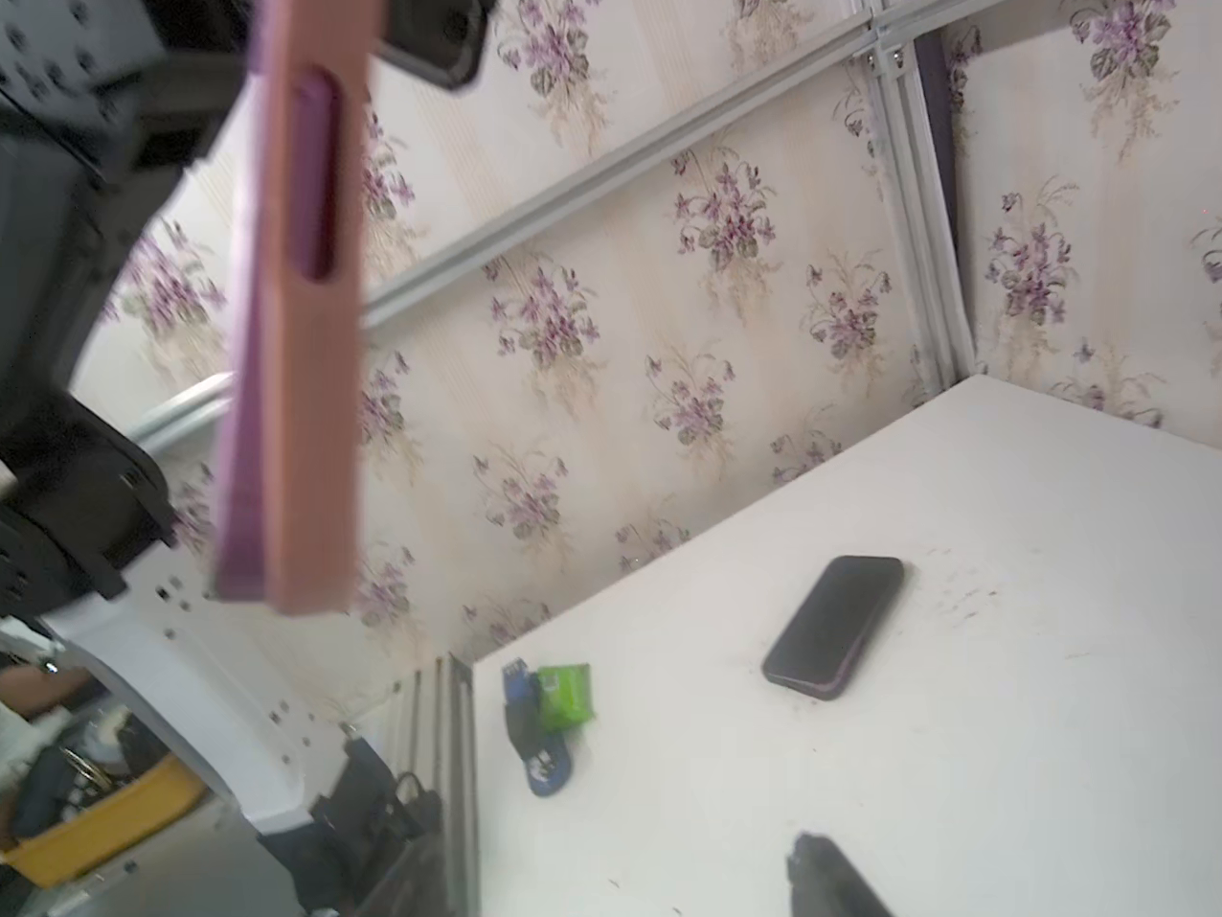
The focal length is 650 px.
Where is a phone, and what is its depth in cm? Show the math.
Pixel: (820, 646)
Opposite edges: (803, 602), (868, 639)
Size in pixels = sqrt((868 - 803)**2 + (639 - 602)**2) = 75 px
True size ~ 6.5 cm
Distance = focal length * true size / size in pixels = 650 * 6.5 / 75 = 56.3 cm
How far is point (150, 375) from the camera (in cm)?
64.9
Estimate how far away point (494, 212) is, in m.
0.669
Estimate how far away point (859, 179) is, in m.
0.741
